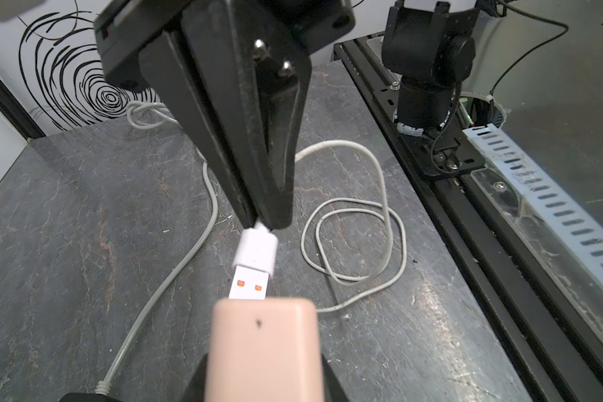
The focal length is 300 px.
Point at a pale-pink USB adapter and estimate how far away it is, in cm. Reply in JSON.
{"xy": [263, 371], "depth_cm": 6.5}
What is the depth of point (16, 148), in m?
0.67
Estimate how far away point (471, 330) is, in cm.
25.1
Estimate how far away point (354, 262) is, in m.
0.31
